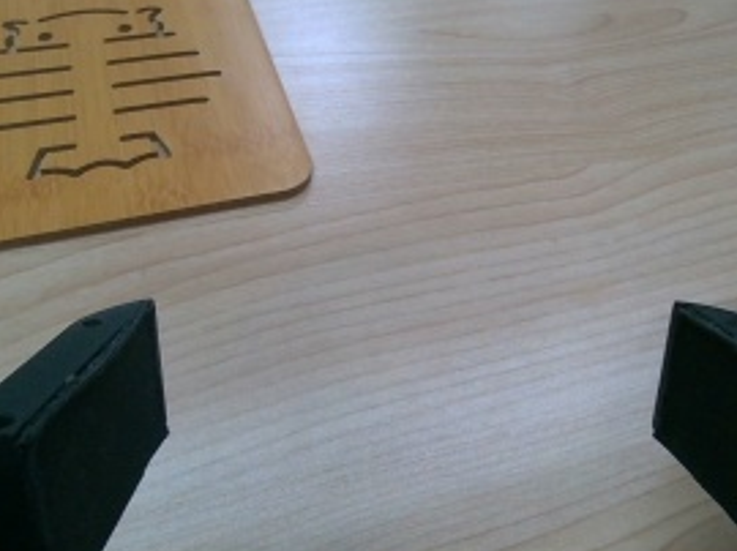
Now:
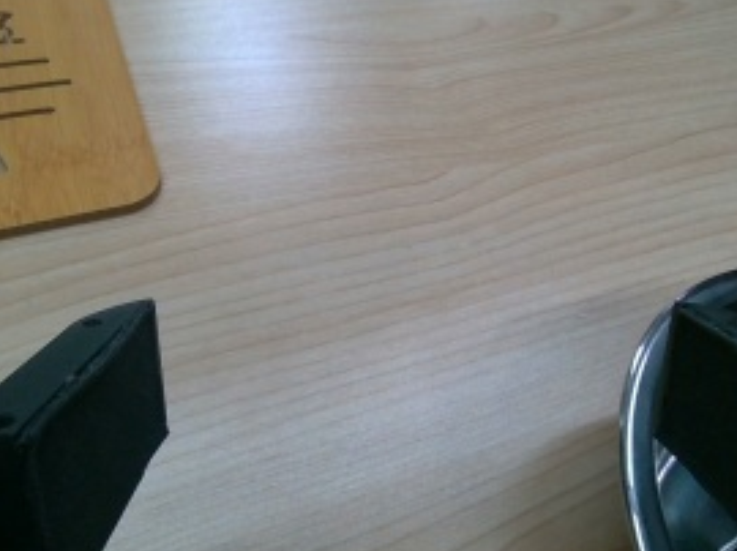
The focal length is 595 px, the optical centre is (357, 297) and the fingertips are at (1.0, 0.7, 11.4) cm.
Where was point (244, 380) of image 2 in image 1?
[407, 362]
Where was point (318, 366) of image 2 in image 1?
[475, 353]
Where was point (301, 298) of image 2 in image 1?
[454, 286]
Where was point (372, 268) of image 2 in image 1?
[520, 260]
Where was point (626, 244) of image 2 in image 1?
out of view
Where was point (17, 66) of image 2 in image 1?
[171, 58]
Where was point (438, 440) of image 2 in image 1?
[598, 430]
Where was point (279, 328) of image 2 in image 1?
[436, 314]
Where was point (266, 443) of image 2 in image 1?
[432, 424]
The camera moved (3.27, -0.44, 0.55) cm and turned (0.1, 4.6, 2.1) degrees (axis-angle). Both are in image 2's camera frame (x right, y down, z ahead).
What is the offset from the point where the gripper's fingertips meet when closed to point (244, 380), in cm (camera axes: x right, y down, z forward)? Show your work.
Match in image 1: (407, 362)
Lens distortion: small
With the camera's turn undone = (407, 362) rotated by (-0.1, -4.6, -2.1) degrees = (361, 362)
Parallax in x = 361 - 244 = 117 px
Pixels from centre = 361 - 357 = 4 px
Depth = (focal length * move right - pixels from centre * move ahead) / parallax = (595 * 3.27 - 4 * 0.55) / 117 = (1945.65 - 2.2) / 117 = 1943.45 / 117 = 16.6 cm
Right of the camera = (x - centre x) * depth / focal length = (244 - 357) * 16.6 / 595 = -3.2 cm
Down from the camera = (y - centre y) * depth / focal length = (380 - 297) * 16.6 / 595 = 2.3 cm
Offset = (right, down, depth) - fingertips = (-3.2, 2.3, 16.6) - (1.0, 0.7, 11.4) = (-4.2, 1.6, 5.2) cm
Between the fingers? no
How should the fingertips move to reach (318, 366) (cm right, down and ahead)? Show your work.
Match in image 1: (475, 353)
Lens distortion: small
With the camera's turn undone = (475, 353) rotated by (-0.1, -4.6, -2.1) degrees = (428, 350)
Parallax in x = 428 - 318 = 110 px
Pixels from centre = 428 - 357 = 71 px
Depth = (focal length * move right - pixels from centre * move ahead) / parallax = (595 * 3.27 - 71 * 0.55) / 110 = (1945.65 - 39.05) / 110 = 1906.6 / 110 = 17.3 cm
Right of the camera = (x - centre x) * depth / focal length = (318 - 357) * 17.3 / 595 = -1.1 cm
Down from the camera = (y - centre y) * depth / focal length = (366 - 297) * 17.3 / 595 = 2.0 cm
Offset = (right, down, depth) - fingertips = (-1.1, 2.0, 17.3) - (1.0, 0.7, 11.4) = (-2.1, 1.3, 5.9) cm
Between the fingers? no
